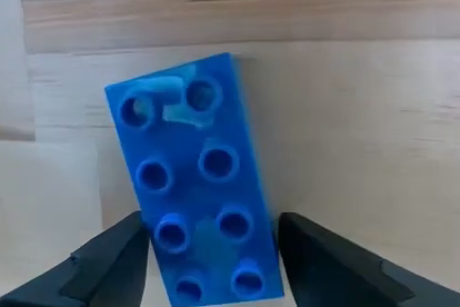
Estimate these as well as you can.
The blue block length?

6.0 centimeters, roughly.

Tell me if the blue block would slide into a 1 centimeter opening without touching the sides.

No

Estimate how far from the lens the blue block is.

Close to 8.3 centimeters.

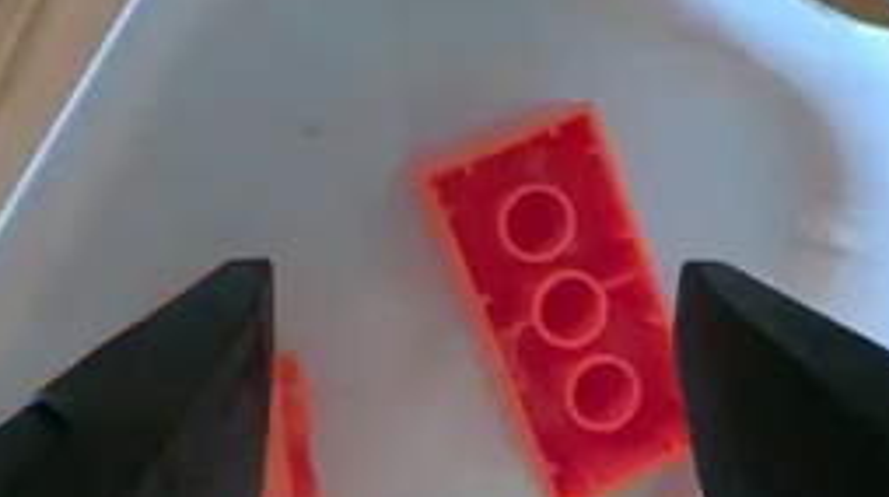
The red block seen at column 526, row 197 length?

6.3 centimeters, roughly.

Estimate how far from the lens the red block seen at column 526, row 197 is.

Close to 19.3 centimeters.

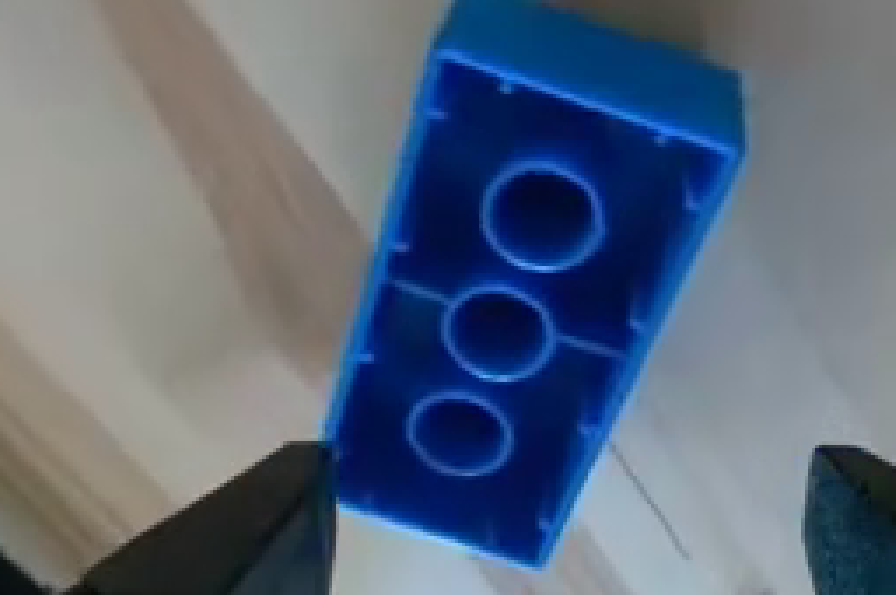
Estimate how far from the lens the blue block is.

Close to 11.5 centimeters.

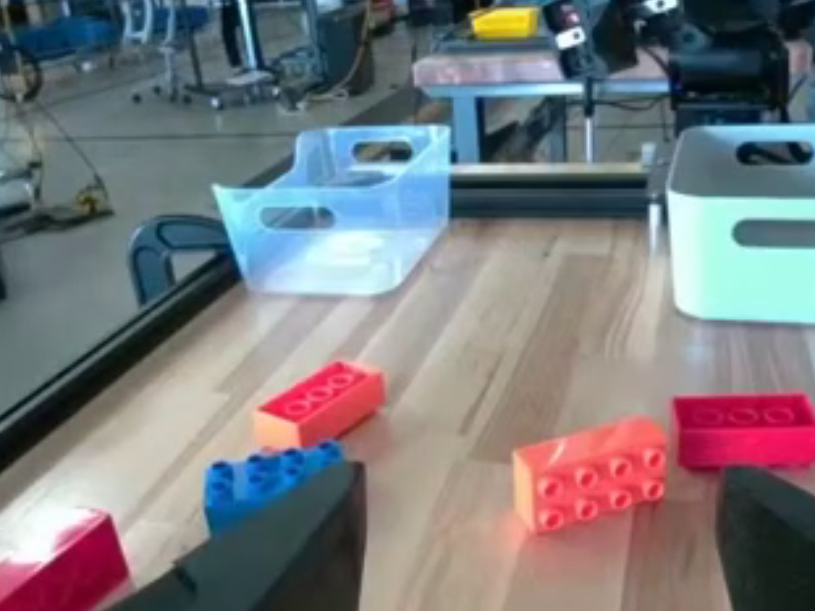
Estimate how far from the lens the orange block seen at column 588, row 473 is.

Close to 35.7 centimeters.

